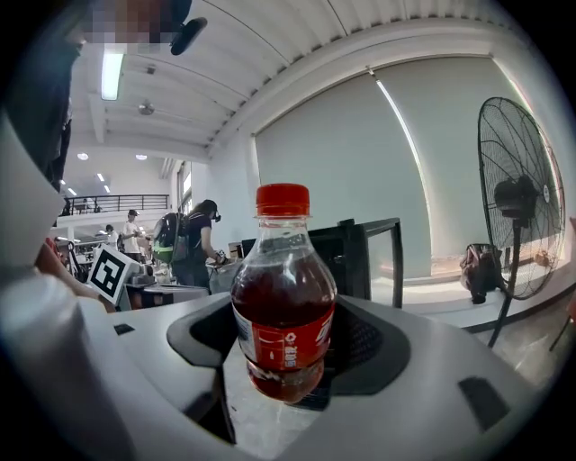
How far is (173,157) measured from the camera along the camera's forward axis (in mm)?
1953

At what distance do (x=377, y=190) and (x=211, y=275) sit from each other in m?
1.739

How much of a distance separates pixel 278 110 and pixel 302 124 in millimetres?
423

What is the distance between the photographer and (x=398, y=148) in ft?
2.884

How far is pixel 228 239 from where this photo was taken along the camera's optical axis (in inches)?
83.44

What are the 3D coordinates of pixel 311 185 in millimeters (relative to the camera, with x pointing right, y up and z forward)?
(250, 450, 1406)

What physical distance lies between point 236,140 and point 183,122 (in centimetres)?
95.3

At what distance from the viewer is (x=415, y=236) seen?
0.886m

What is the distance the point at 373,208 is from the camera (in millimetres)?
1079

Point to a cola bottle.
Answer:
(283, 306)

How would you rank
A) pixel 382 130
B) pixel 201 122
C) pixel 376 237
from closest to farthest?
pixel 376 237
pixel 382 130
pixel 201 122

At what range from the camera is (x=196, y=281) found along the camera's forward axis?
3.407 feet

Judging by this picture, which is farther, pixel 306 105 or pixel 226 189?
pixel 226 189

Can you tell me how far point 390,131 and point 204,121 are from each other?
2.505 meters

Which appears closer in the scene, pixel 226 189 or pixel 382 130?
pixel 382 130

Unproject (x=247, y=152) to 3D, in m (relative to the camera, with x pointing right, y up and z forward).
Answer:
(-0.594, 1.072, 1.772)

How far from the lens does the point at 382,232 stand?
41.3cm

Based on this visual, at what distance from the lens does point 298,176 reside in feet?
4.895
